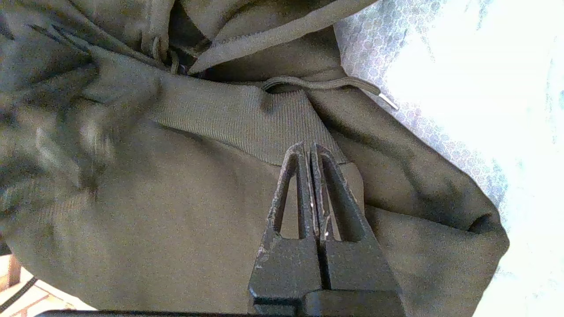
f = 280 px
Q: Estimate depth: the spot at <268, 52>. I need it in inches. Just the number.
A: 8.8
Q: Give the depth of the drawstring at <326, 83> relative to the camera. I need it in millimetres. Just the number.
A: 215
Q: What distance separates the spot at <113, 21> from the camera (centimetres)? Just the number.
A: 25.4
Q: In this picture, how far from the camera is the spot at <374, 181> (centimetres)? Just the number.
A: 22.8
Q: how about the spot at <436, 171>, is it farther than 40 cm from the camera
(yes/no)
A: No.
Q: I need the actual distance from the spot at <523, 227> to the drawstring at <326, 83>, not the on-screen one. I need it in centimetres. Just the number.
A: 18.4
